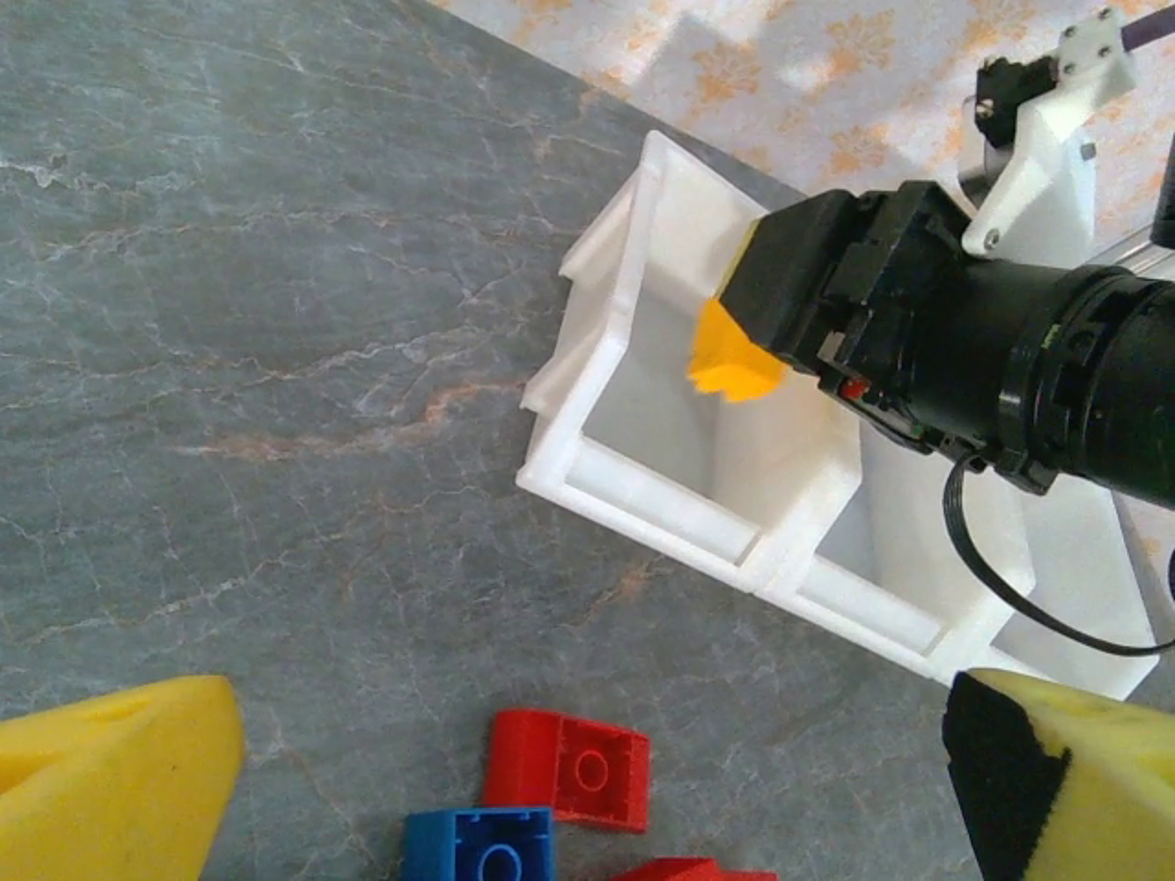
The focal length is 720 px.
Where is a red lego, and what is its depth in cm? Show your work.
Position in the image: (577, 766)
Edges: (491, 753), (648, 783)
Apparent size = sqrt((648 - 491)**2 + (783 - 753)**2) = 160 px
Physical size ~ 5.8 cm
Depth = focal length * physical size / apparent size = 720 * 5.8 / 160 = 26.1 cm
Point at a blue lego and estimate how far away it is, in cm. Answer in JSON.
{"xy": [480, 843], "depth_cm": 20.5}
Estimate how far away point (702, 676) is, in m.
0.318
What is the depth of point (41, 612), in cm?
20.4
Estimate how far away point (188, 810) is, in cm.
8.6
